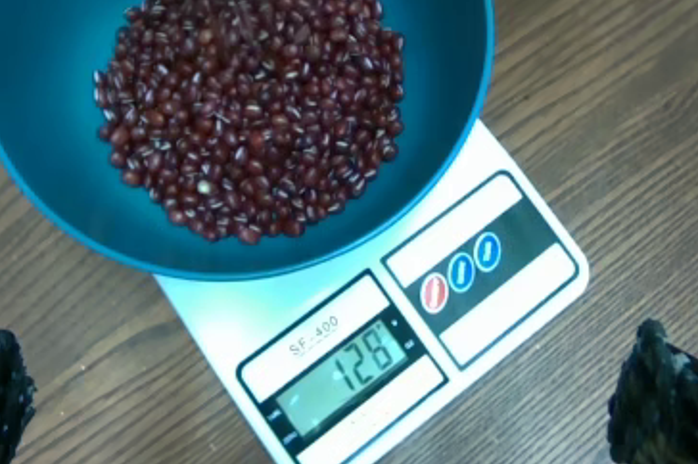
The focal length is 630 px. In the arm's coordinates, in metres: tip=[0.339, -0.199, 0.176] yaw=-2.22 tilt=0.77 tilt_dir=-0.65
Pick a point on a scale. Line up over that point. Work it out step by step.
Scale: pixel (344, 344)
Going straight down, the gripper lands at: (326, 357)
Error right in the image ≈ 0.007 m
Error up in the image ≈ 0.005 m
Image right, in the arm's axes = (cos(yaw), sin(yaw)) = (cos(-2.22), sin(-2.22)) = (-0.605, -0.797)
Image up, in the arm's axes = (-sin(yaw), cos(yaw)) = (0.797, -0.605)
Move = error right · image right + error up · image up = 0.007 · (-0.605, -0.797) + 0.005 · (0.797, -0.605) = (0.000, -0.009) m
New position = tip + move = (0.339, -0.199) + (0.000, -0.009) = (0.339, -0.208) m
Distance to move = √(0.000² + (-0.009)²) = 0.009 m
Lined up before the move (within 0.02 m)? 0.009 < 0.02, so yes
